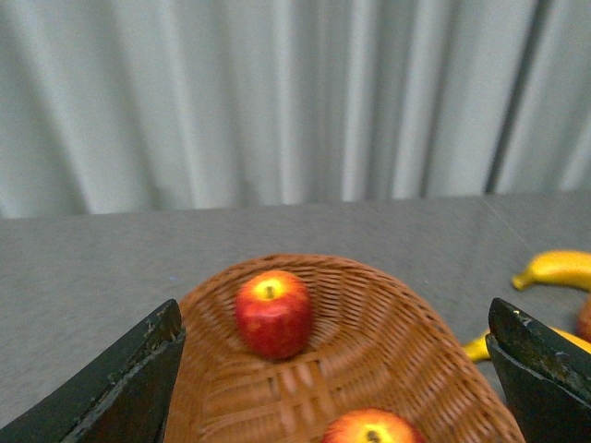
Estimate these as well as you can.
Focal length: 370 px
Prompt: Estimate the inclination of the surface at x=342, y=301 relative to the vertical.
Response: around 22 deg

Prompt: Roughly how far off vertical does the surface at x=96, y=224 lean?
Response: around 90 deg

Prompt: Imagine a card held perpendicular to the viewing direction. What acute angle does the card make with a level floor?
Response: around 59 deg

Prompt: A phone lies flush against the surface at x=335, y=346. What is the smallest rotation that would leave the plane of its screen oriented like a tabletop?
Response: around 2 deg

